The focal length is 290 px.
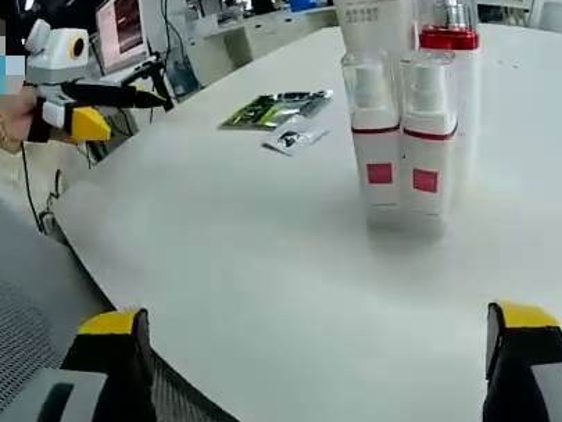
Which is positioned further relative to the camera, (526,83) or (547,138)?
(526,83)

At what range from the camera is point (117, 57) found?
0.696 m

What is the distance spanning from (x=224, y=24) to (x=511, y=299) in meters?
4.245

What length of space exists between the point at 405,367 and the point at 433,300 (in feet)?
0.147

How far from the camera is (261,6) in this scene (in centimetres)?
370.1

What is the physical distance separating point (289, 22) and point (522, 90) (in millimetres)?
2620

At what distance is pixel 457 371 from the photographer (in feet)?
0.381

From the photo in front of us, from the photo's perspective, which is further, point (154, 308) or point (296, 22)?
point (296, 22)

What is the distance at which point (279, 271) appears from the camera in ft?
0.679

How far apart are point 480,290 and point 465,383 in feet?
0.197

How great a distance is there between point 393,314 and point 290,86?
46.3 centimetres

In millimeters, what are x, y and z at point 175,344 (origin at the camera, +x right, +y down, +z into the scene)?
(-76, 94, 182)

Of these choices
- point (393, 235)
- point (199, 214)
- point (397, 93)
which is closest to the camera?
point (397, 93)

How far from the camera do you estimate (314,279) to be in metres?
0.193

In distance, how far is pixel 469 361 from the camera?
117mm

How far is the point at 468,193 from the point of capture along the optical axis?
20.1 centimetres

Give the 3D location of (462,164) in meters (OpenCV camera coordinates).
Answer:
(0.123, -0.030, 0.171)

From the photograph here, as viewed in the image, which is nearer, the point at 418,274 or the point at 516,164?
the point at 418,274

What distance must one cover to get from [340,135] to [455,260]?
0.206m

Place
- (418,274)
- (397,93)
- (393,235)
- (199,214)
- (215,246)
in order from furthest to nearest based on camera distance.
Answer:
(199,214), (215,246), (393,235), (418,274), (397,93)

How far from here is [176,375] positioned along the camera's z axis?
0.168 meters

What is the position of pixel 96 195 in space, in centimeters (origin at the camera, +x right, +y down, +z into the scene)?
(-30.4, -1.8, 41.4)

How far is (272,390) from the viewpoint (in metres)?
0.143
